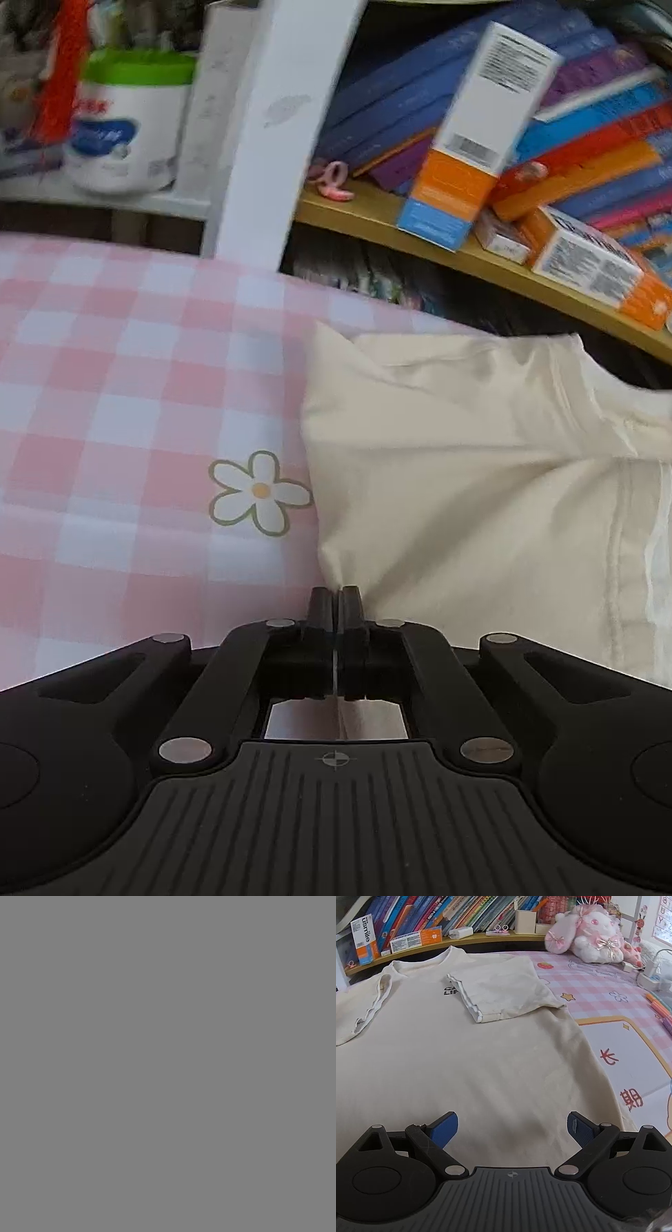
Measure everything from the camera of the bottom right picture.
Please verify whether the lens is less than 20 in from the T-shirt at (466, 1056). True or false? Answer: true
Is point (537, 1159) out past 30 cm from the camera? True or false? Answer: false
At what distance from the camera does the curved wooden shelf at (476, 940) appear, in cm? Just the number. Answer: 43.5
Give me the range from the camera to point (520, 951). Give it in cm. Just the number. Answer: 45.4
